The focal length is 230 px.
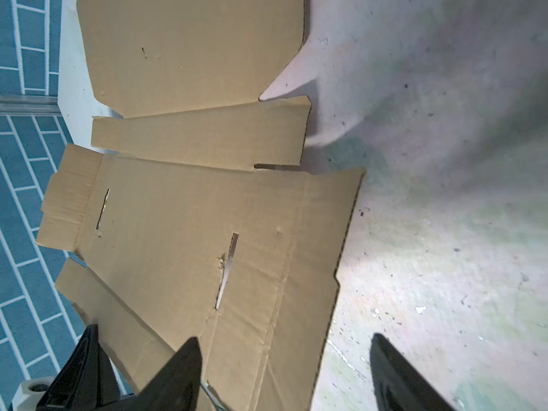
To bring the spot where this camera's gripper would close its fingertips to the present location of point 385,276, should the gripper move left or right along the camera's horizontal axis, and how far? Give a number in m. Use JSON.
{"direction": "right", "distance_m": 0.074}

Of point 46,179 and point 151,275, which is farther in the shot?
point 46,179

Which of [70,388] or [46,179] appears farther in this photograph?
[46,179]

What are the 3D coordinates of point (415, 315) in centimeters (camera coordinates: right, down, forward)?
(9.3, 6.8, 14.7)

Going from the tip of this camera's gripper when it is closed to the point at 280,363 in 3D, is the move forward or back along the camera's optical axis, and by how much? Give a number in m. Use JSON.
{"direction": "forward", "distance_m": 0.032}

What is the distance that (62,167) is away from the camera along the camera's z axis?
0.364 metres

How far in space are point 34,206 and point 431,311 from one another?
2.563 ft

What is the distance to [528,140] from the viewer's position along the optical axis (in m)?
0.098

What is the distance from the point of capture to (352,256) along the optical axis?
0.547ft

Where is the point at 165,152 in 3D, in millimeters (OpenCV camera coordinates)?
(-119, -54, 263)

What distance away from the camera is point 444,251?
0.128 meters

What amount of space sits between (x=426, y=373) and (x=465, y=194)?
119mm

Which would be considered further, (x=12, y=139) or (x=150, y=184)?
(x=12, y=139)

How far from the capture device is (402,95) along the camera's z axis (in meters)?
0.125

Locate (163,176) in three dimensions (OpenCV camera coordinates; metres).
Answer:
(-0.118, -0.029, 0.257)

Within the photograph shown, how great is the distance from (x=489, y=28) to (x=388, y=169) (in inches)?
2.67

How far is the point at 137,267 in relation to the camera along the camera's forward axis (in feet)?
0.844

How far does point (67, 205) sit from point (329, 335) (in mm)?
414

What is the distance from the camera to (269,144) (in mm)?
173

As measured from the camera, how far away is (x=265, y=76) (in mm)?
177

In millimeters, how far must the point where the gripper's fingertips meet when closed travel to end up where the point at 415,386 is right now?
48

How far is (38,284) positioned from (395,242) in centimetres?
72.0

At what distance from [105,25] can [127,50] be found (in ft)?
0.184

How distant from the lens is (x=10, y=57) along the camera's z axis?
499mm

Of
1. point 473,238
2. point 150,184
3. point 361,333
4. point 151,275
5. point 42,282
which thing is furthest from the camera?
point 42,282

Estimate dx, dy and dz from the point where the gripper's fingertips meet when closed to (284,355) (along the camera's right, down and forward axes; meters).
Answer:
(0.003, 0.022, 0.031)

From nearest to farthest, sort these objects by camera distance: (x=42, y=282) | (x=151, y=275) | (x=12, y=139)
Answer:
1. (x=151, y=275)
2. (x=42, y=282)
3. (x=12, y=139)
